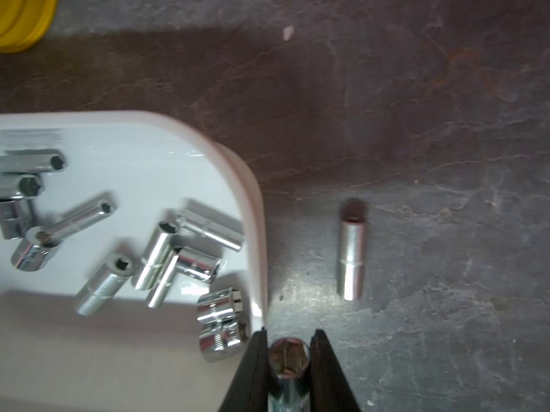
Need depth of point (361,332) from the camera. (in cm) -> Approximately 17.4 centimetres
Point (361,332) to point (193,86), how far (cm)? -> Approximately 19.3 centimetres
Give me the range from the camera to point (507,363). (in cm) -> Approximately 16.2 centimetres
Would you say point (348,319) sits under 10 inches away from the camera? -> Yes
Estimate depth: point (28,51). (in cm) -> Approximately 17.3 centimetres
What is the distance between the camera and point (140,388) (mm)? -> Approximately 168 millimetres
